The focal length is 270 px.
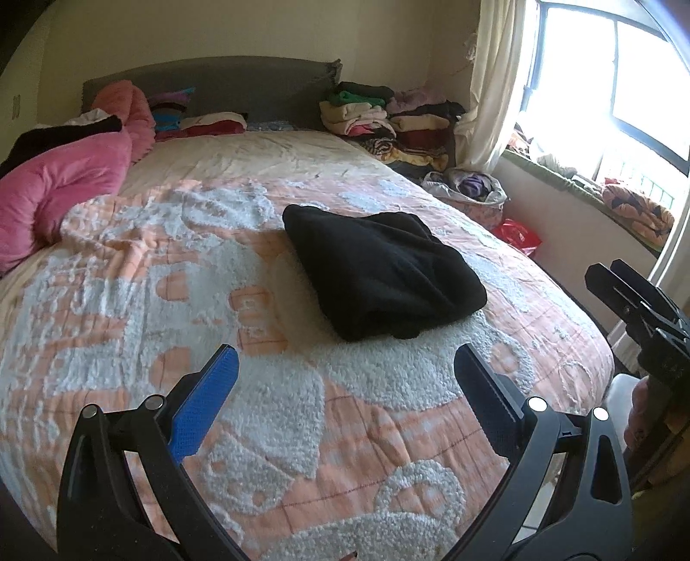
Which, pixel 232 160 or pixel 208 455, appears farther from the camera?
pixel 232 160

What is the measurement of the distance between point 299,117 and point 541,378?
207.3 centimetres

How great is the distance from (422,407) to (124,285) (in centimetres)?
35.5

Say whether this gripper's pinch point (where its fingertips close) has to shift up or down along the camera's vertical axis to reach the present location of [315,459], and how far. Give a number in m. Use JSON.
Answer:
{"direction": "down", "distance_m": 0.096}

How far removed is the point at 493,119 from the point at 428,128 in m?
0.483

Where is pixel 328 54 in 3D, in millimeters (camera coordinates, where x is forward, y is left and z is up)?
(1659, 128, 1846)

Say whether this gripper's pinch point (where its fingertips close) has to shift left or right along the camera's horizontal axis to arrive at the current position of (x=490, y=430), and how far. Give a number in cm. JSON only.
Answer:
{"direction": "right", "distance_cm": 4.9}

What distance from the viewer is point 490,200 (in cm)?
137.3

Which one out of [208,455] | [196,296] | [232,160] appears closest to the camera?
[208,455]

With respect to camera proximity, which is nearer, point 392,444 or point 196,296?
point 392,444

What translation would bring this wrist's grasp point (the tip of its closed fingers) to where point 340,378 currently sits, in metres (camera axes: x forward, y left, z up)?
(0.080, 0.002, -0.051)

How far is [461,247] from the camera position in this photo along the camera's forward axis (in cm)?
48.5

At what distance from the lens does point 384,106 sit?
1.534 meters

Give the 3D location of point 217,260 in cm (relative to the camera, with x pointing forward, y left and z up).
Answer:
(32.6, 16.9, 2.0)

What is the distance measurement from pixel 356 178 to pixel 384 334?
63.9 centimetres

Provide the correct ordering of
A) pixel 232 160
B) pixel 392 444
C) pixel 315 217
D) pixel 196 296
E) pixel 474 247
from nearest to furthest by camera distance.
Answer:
1. pixel 392 444
2. pixel 196 296
3. pixel 315 217
4. pixel 474 247
5. pixel 232 160

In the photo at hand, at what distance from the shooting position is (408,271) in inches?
10.51

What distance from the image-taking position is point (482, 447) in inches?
6.67

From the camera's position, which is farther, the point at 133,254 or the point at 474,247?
the point at 474,247

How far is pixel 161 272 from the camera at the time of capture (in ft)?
0.934

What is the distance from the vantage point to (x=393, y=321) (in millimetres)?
254

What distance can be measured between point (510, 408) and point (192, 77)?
2.164m

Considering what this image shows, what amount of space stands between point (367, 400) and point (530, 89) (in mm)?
2816

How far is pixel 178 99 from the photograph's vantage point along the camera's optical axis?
1191mm

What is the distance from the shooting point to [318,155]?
99.6 cm

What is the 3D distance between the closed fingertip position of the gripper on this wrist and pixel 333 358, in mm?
106

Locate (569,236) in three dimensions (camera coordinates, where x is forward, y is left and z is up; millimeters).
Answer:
(1169, -1371, 236)
